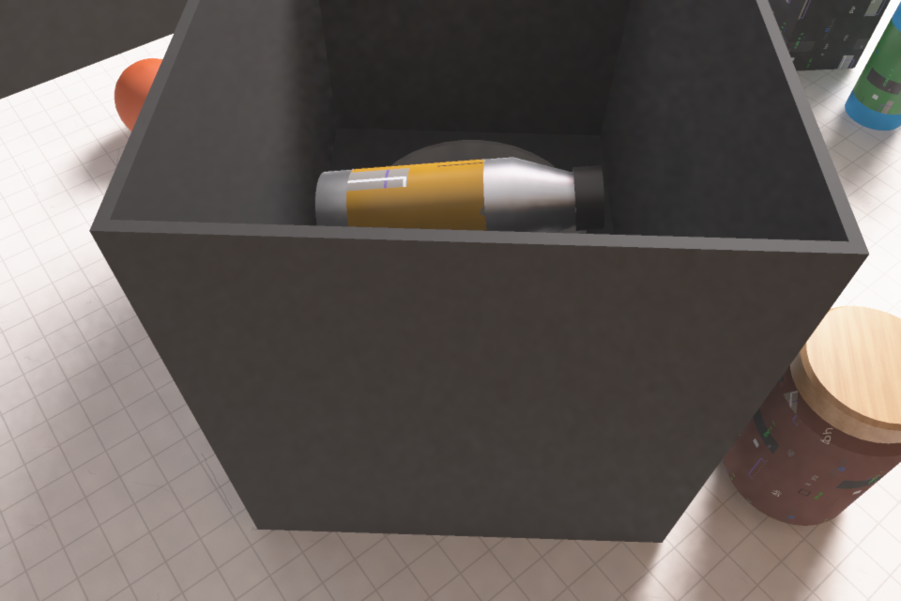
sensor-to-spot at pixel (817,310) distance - 209mm
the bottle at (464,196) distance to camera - 338mm
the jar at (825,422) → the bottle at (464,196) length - 180mm
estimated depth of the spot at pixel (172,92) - 232mm
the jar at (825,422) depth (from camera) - 306mm
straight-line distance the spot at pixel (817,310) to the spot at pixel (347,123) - 396mm
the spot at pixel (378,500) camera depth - 332mm
